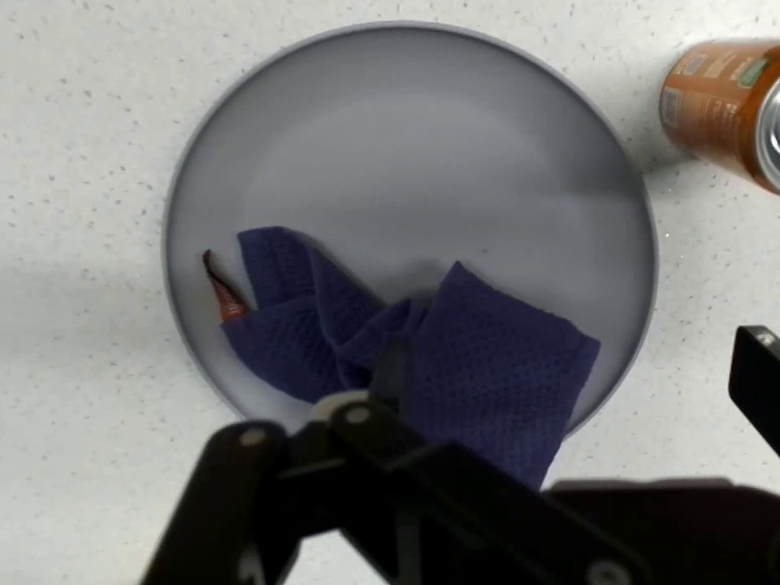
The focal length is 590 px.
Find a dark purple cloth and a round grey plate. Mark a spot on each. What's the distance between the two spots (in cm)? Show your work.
Dark purple cloth: at (504, 358), depth ≈ 29.5 cm
Round grey plate: at (407, 143), depth ≈ 30.5 cm
Gap across the image ≈ 12.0 cm
Depth gap = 30.5 − 29.5 = 1.0 cm
Total distance = √(gap across the image² + depth gap²) = √(12.0² + 1.0²) = 12.0 cm
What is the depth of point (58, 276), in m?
0.335
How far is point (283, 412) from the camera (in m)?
0.360
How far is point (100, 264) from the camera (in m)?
0.332
